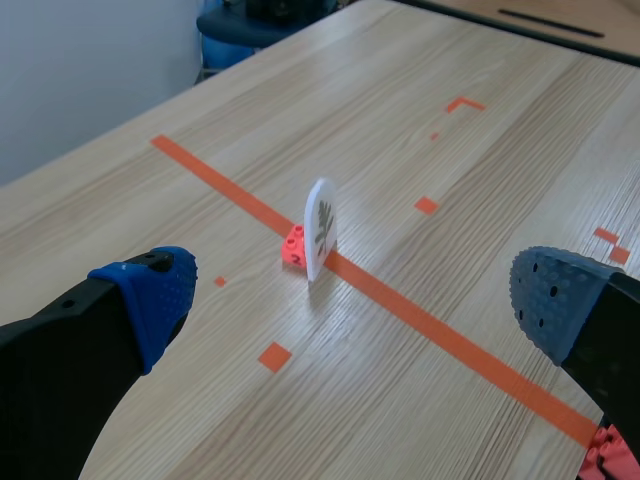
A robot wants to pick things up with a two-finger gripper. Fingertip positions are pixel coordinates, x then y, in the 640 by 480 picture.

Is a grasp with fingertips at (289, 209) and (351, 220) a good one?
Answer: Yes

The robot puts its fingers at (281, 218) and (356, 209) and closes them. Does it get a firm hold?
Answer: Yes

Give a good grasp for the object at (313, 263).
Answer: [[299, 212], [340, 219]]

